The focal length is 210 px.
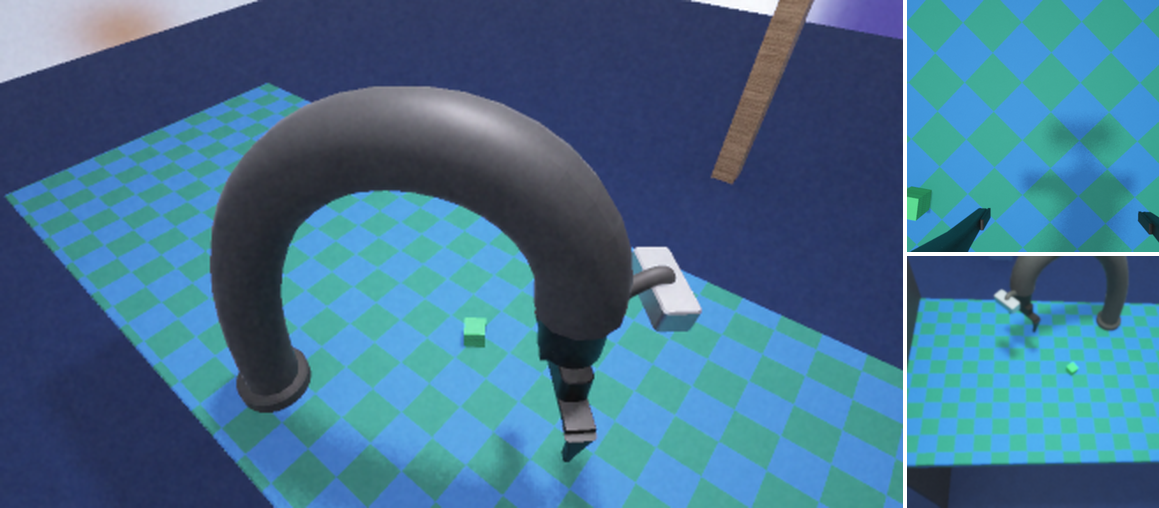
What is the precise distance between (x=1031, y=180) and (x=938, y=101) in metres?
0.156

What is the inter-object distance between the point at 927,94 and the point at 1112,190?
26.6 centimetres

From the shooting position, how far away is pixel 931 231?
0.959 feet

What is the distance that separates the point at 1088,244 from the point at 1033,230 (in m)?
0.075

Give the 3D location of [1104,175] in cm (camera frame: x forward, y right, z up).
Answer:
(26.4, 9.1, -6.3)

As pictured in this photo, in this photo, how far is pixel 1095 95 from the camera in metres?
0.256

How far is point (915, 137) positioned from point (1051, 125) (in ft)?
0.584

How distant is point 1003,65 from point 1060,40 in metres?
0.076

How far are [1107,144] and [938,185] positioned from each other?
0.742 feet

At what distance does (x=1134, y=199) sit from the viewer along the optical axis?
0.263m

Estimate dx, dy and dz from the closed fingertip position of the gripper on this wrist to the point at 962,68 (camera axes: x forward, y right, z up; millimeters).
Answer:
(136, -107, 128)

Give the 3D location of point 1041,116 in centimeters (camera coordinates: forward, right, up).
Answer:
(26.5, 1.0, 1.2)

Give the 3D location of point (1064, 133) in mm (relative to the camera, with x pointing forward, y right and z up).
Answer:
(264, 40, -10)

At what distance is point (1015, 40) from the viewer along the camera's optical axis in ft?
0.852

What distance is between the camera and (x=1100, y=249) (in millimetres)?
273

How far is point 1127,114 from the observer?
0.836 feet

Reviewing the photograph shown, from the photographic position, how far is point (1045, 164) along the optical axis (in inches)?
10.63

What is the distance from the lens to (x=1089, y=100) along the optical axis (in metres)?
0.258

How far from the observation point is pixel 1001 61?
0.865 feet
